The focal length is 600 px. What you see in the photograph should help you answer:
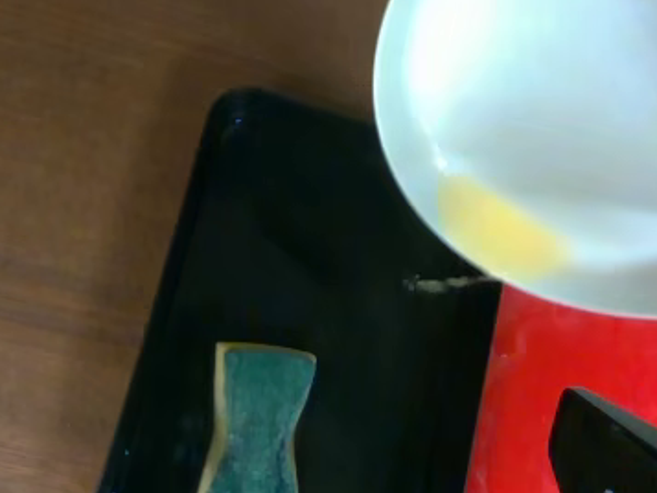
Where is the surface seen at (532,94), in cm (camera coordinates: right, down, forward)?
(7.3, -5.5, 22.1)

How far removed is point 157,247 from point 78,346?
0.236 feet

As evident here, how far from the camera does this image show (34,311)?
1.068 feet

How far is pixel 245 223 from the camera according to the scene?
1.179 ft

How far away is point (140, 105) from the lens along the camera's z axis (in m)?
0.356

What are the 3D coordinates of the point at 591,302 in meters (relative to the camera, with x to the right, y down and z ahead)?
(0.102, 0.022, 0.247)

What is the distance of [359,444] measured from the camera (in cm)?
36.0

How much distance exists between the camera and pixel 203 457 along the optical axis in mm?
337

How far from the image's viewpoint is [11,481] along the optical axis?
12.30 inches

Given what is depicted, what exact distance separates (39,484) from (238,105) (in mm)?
239

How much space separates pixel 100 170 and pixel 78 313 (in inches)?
3.38

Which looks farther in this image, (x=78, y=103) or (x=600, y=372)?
(x=600, y=372)

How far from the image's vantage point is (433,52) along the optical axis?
0.688 ft

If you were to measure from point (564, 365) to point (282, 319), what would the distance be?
0.601 feet

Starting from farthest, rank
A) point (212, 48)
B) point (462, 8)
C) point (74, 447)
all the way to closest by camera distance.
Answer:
point (212, 48) > point (74, 447) > point (462, 8)

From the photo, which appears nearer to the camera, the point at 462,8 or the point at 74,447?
the point at 462,8

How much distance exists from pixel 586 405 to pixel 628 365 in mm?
357

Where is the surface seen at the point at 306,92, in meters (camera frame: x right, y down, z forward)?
(-0.015, -0.100, 0.384)

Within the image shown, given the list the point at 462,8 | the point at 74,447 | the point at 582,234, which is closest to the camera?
the point at 462,8

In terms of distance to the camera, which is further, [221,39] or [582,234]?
[221,39]

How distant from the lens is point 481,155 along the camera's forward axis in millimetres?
237

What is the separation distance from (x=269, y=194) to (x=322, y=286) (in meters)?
0.065

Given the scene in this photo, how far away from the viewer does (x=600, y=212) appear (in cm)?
24.5
